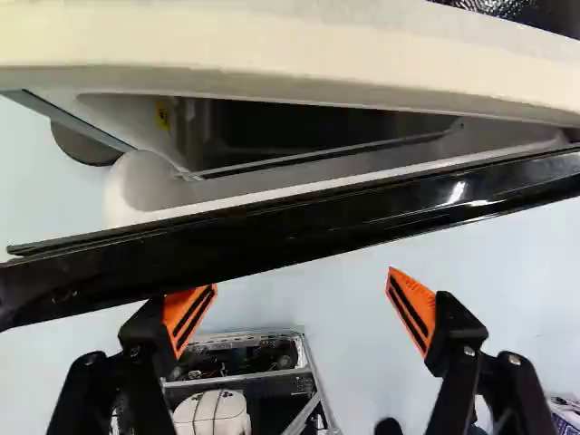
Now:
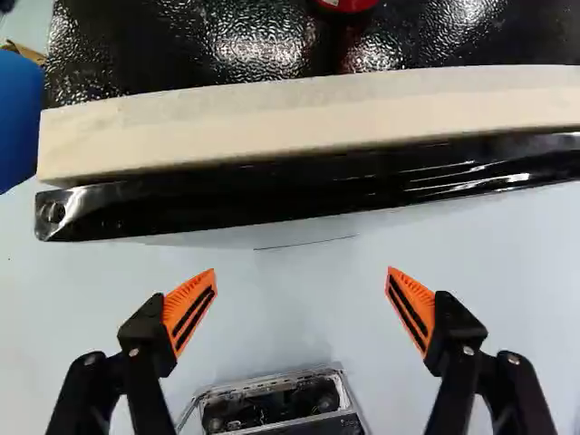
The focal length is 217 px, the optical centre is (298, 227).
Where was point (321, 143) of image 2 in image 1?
[328, 73]
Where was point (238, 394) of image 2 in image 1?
[201, 347]
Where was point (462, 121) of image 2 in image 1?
[492, 83]
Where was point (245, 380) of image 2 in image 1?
[209, 334]
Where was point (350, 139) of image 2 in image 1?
[364, 75]
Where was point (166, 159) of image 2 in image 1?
[121, 56]
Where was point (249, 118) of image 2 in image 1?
[240, 20]
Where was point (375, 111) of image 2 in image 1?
[400, 46]
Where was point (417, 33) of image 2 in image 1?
out of view
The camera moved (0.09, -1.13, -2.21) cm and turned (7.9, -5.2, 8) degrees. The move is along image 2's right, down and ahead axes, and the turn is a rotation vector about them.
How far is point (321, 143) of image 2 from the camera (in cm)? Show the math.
Same point in image 1: (328, 73)
Lens distortion: small
Corrected for the turn = (328, 73) rotated by (-7.9, 5.2, -8) degrees = (327, 109)
Disparity in y = 109 - 143 = -34 px
Pixels from centre = 109 - 227 = -118 px
Depth = (focal length * move down - pixels from centre * move ahead) / disparity = (217 * (-1.13) - (-118) * (-2.21)) / (-34) = (-245.21 - 260.78) / (-34) = -505.99 / (-34) = 14.9 cm
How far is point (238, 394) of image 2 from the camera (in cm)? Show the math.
Same point in image 1: (201, 347)
Lens distortion: small
Corrected for the turn = (201, 347) rotated by (-7.9, 5.2, -8) degrees = (236, 397)
Disparity in y = 397 - 394 = 3 px, too small to triangulate
Depth ≈ 80.6 cm
